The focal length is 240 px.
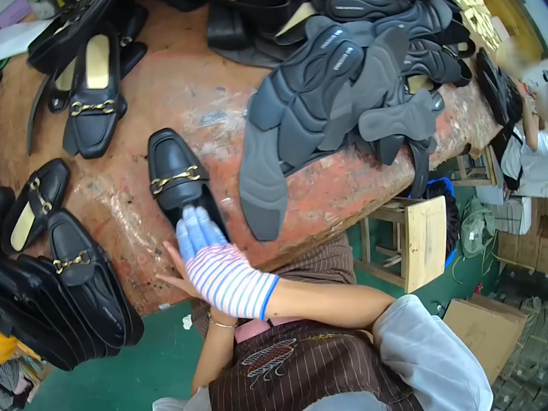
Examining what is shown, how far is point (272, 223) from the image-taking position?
0.388m

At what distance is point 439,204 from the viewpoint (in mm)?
749

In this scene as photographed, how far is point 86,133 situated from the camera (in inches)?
10.24

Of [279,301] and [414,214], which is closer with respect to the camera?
[279,301]

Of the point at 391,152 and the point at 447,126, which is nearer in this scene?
the point at 391,152

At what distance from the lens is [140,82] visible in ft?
1.053

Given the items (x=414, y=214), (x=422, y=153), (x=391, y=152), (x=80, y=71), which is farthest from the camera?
(x=414, y=214)

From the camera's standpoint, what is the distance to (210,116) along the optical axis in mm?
360

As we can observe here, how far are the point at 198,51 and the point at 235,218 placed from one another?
1.007ft

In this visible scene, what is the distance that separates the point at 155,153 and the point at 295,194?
0.236m

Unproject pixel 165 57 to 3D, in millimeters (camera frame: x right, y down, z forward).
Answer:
(-184, -267, 327)

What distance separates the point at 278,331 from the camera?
35.6 centimetres

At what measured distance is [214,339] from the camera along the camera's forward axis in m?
0.352

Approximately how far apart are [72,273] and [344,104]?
51.6 cm

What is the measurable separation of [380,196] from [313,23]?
34.8cm

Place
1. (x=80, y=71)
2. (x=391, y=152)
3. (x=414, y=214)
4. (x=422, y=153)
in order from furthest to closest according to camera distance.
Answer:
(x=414, y=214) → (x=422, y=153) → (x=391, y=152) → (x=80, y=71)

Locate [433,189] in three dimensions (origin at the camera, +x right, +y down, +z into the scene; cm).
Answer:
(88.5, -8.7, 108.5)

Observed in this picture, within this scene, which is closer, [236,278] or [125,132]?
[236,278]

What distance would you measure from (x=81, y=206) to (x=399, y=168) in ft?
2.050

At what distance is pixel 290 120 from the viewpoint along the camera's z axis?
359 mm

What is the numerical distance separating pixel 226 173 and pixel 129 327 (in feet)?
0.992

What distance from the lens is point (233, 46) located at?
333 mm

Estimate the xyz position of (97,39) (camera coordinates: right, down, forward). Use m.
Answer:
(-0.300, -0.302, 0.248)
